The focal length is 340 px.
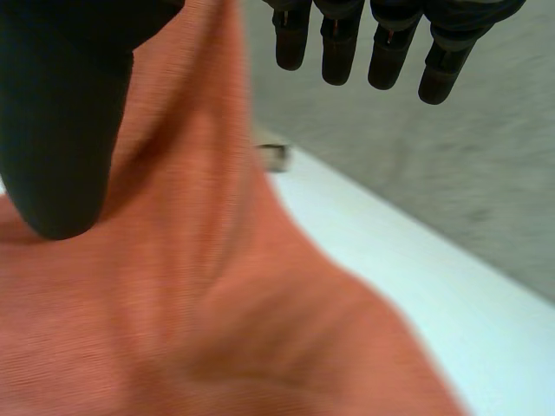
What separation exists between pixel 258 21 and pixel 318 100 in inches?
9.95

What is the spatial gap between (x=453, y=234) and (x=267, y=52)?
577 mm

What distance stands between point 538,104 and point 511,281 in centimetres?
28.9

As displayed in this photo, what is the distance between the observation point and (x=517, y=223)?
0.574 m

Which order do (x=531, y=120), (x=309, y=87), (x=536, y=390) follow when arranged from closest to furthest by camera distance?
1. (x=536, y=390)
2. (x=531, y=120)
3. (x=309, y=87)

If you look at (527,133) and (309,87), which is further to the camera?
(309,87)

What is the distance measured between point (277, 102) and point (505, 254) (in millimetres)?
572

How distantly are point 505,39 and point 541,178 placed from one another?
9.08 inches

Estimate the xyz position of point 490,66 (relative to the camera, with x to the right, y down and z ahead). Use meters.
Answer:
(0.355, -0.229, 0.557)

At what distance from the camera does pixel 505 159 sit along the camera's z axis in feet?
1.877

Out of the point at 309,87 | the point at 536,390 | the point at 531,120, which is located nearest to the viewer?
the point at 536,390

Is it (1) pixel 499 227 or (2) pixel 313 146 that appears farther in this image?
(2) pixel 313 146

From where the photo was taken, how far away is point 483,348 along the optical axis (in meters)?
0.378

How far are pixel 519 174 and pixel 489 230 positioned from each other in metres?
0.107

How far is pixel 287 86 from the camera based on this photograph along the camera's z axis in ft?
2.635

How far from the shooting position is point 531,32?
51.6 centimetres

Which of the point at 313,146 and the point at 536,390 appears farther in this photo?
the point at 313,146

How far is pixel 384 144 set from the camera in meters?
0.689

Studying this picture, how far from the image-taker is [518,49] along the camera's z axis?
1.739 ft

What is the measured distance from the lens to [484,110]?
1.889 feet

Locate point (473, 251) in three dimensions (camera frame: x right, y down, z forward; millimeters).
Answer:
(364, 85, 619)

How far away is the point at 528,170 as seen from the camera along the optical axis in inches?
21.88

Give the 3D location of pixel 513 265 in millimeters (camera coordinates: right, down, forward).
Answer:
(413, 105, 584)
